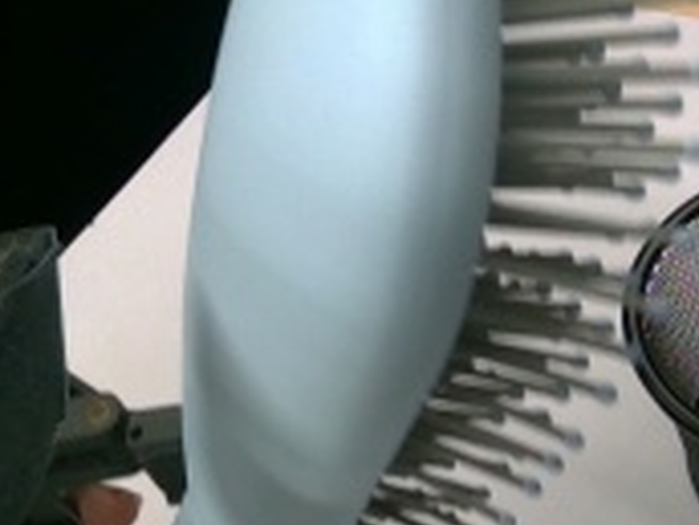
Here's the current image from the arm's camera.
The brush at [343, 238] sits 9.1 centimetres from the camera.
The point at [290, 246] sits 9.6 centimetres from the camera.
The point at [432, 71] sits 8.6 centimetres from the camera.
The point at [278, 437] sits 10.5 centimetres from the camera.
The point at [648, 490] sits 31.4 centimetres from the camera.
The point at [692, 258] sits 26.1 centimetres from the camera.
